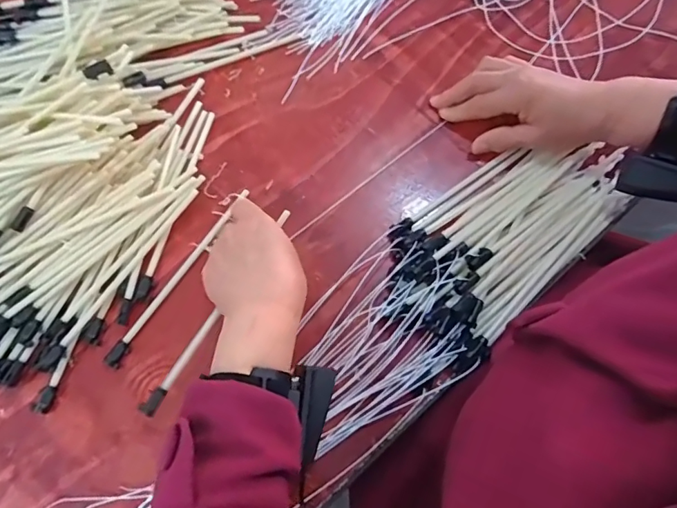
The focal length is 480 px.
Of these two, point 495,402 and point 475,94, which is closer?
point 495,402

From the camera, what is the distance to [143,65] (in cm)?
49.7

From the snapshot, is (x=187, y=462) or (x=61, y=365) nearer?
(x=187, y=462)

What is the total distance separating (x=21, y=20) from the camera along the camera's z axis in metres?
0.506

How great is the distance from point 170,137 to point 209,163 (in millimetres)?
46

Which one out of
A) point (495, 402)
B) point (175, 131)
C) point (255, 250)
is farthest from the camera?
point (175, 131)

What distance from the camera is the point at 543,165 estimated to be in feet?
1.505

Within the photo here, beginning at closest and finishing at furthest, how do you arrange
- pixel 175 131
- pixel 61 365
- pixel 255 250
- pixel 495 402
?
pixel 495 402 → pixel 255 250 → pixel 61 365 → pixel 175 131

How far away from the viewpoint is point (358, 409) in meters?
0.406

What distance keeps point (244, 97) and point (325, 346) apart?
0.898 ft

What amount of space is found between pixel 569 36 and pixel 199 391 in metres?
0.512

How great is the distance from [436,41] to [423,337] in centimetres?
32.2

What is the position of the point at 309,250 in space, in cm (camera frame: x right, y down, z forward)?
(-2.8, -0.4, 45.9)

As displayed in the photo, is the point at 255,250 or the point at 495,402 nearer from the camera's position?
the point at 495,402

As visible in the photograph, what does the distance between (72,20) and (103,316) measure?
1.010 ft

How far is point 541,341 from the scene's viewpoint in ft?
0.880

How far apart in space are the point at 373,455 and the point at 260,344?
0.162 metres

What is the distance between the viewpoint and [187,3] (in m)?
0.521

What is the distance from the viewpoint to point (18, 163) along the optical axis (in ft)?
1.362

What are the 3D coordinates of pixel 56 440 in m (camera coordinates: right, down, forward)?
(-0.240, 0.159, 0.411)

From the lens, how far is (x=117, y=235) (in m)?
0.442

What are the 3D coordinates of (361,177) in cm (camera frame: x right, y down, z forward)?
(2.3, -7.7, 48.3)

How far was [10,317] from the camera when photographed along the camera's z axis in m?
0.411
